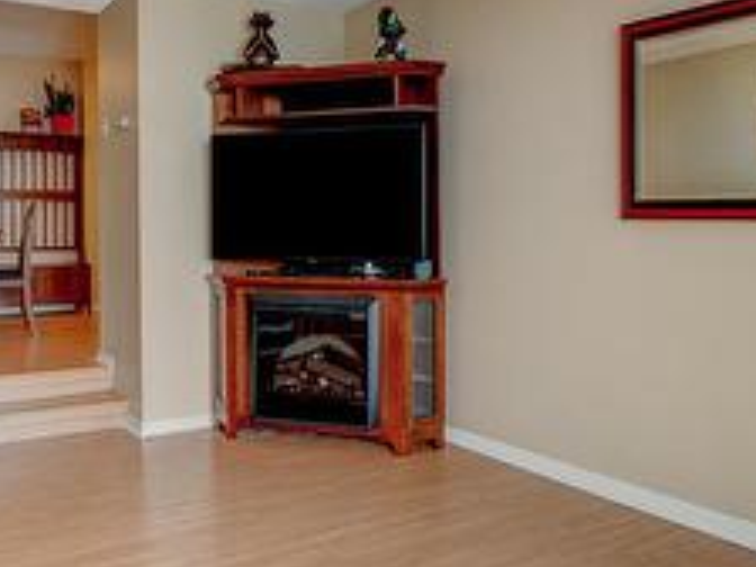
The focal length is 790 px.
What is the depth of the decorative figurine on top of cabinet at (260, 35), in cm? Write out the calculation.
Endpoints: (260, 10), (260, 67)
Physical size: about 30.6 cm
Size in pixels = 67 - 10 = 57 px
Distance from the camera = focal length * physical size / size in pixels = 790 * 30.6 / 57 = 424.1 cm
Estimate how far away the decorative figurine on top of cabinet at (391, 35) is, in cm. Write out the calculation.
Endpoints: (391, 6), (391, 60)
Physical size: about 27.0 cm
Size in pixels = 60 - 6 = 54 px
Distance from the camera = focal length * physical size / size in pixels = 790 * 27.0 / 54 = 395.0 cm
